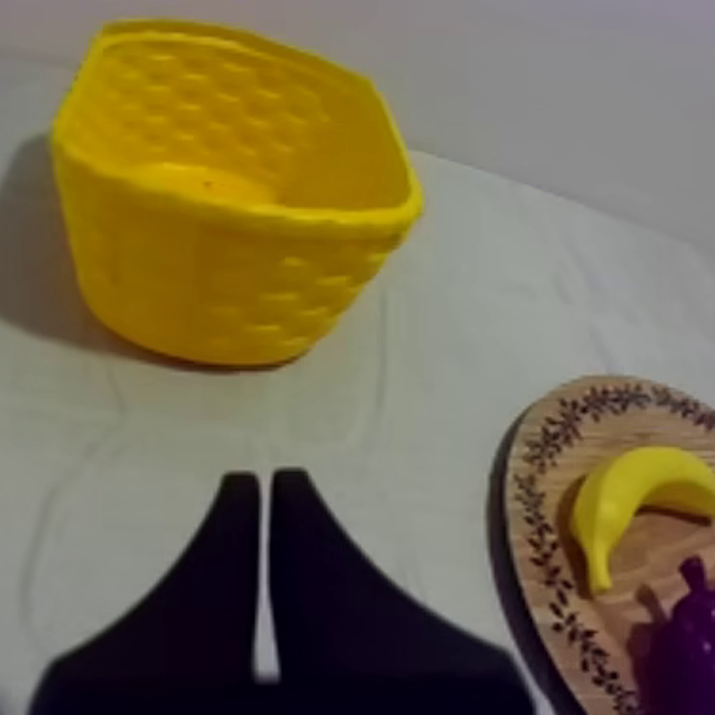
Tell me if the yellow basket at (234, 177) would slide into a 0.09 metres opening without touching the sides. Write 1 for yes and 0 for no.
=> 0
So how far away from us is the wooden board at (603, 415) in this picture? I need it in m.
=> 0.454 metres
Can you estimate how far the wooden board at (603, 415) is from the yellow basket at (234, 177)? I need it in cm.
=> 31.6 centimetres
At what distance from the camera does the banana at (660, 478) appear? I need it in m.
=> 0.389 metres
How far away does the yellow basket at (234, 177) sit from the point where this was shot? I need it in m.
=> 0.540 metres
